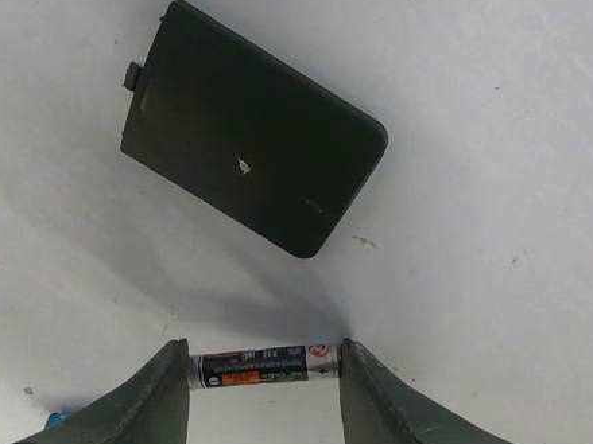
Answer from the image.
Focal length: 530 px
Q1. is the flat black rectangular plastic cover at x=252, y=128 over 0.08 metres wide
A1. no

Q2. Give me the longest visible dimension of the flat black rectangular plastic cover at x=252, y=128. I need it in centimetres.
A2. 6.0 centimetres

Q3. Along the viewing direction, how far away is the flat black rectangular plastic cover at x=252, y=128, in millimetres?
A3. 119 millimetres

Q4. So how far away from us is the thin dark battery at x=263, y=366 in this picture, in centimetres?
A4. 14.6 centimetres

